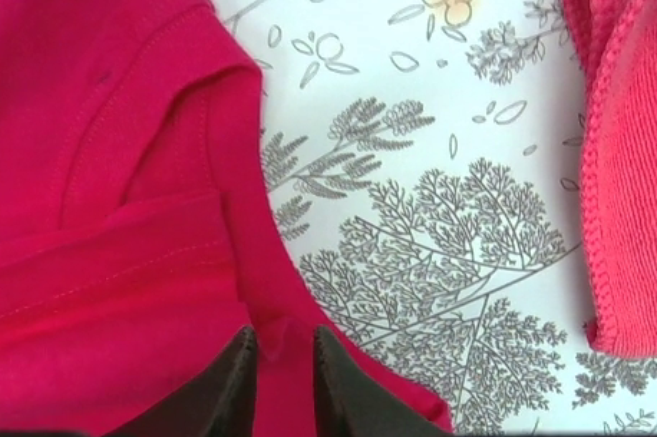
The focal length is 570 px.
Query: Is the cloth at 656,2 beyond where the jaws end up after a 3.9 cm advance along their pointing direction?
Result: yes
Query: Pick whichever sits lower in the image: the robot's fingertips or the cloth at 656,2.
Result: the robot's fingertips
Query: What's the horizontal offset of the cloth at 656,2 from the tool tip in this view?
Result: 9.6 cm to the right
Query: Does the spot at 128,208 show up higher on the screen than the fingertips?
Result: yes
